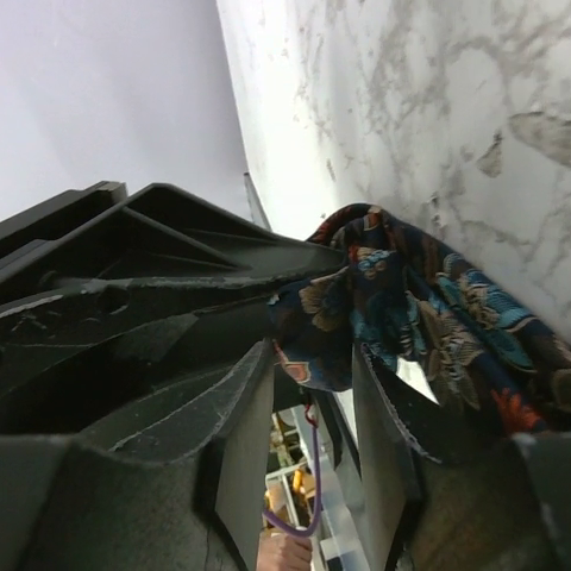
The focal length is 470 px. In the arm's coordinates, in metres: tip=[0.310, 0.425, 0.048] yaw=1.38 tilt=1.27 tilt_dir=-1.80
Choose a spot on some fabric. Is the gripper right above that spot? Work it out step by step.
Fabric: at (407, 297)
Spot straight below the gripper: (312, 351)
Gap right in the picture ≈ 0.001 m
Gap up in the picture ≈ 0.016 m
Picture right, in the arm's axes = (cos(yaw), sin(yaw)) = (cos(1.38), sin(1.38)) = (0.190, 0.982)
Picture up, in the arm's axes = (-sin(yaw), cos(yaw)) = (-0.982, 0.190)
Move = gap right · picture right + gap up · picture up = 0.001 · (0.190, 0.982) + 0.016 · (-0.982, 0.190) = (-0.016, 0.004) m
Goal = tip + move = (0.310, 0.425) + (-0.016, 0.004) = (0.294, 0.429) m
Distance to move = √((-0.016)² + 0.004²) = 0.016 m
Lined up (within 0.02 m)? 0.016 < 0.02, so yes
